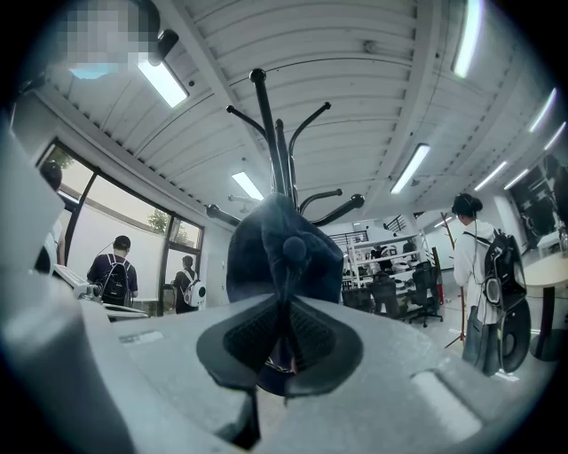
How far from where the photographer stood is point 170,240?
2233 millimetres

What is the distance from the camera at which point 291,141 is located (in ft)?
0.998

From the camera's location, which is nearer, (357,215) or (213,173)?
(213,173)

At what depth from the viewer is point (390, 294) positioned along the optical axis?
1.648 meters

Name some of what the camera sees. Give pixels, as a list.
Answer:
- cap (284, 257)

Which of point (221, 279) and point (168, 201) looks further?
point (221, 279)

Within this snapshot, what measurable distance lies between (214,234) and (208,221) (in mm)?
381

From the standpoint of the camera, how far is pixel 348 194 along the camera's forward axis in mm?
2735

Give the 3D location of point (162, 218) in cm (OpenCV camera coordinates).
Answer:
(-244.5, -20.4, 210.5)

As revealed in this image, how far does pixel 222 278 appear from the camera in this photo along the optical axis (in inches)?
104.26

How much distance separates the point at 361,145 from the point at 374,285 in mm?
2168

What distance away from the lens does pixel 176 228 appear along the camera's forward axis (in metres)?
2.391

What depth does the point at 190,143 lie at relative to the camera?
1359mm

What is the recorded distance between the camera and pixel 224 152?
1.615 metres

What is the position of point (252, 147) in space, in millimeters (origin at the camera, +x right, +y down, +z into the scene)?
(-388, -945, 1393)

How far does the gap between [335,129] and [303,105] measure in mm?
517

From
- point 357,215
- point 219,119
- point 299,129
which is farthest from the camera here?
point 357,215

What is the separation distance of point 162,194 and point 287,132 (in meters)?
2.405
